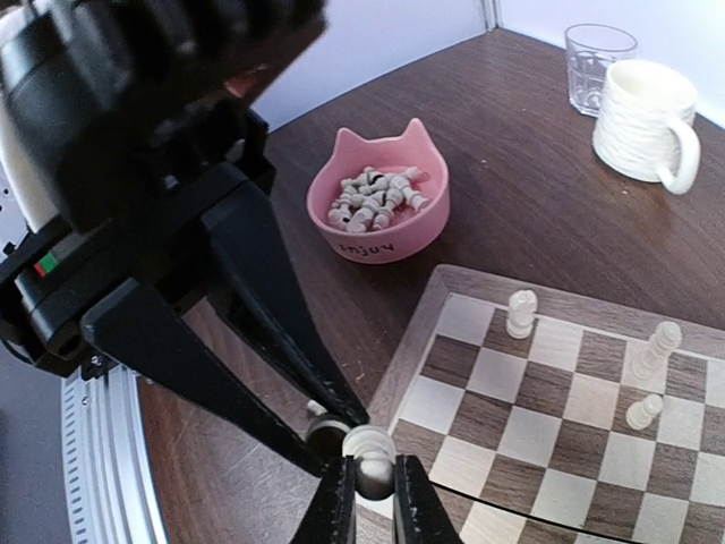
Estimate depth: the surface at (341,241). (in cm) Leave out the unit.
31
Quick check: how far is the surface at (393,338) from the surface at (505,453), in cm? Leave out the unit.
12
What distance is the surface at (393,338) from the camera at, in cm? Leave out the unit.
28
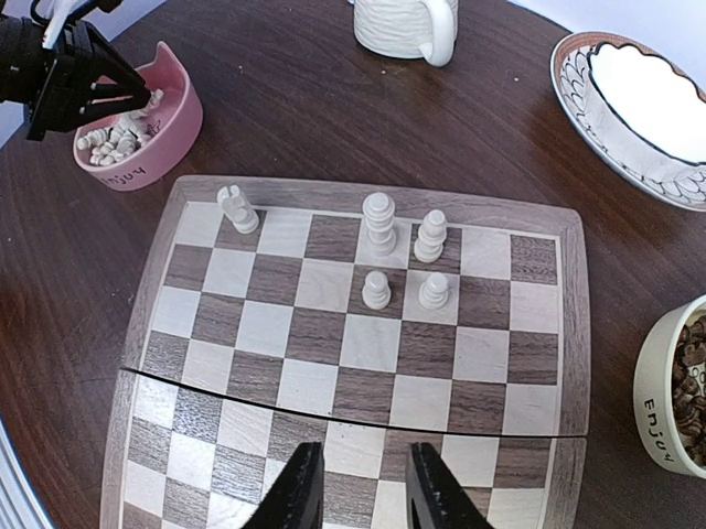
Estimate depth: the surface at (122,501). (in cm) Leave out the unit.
17
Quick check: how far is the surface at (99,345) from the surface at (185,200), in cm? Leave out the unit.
13
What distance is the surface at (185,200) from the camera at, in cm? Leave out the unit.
24
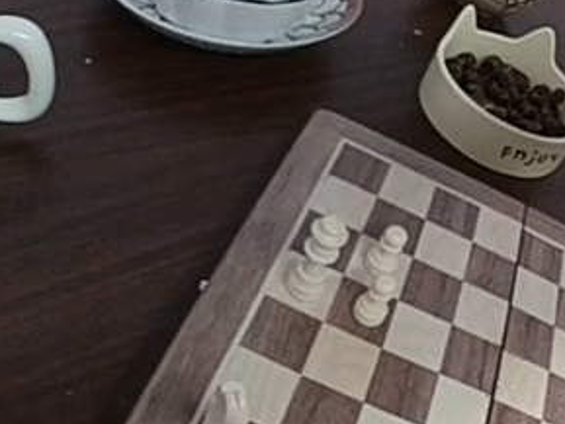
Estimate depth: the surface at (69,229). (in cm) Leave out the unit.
33
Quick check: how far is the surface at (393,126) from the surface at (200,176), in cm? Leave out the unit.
15
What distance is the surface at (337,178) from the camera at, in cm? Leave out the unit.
36
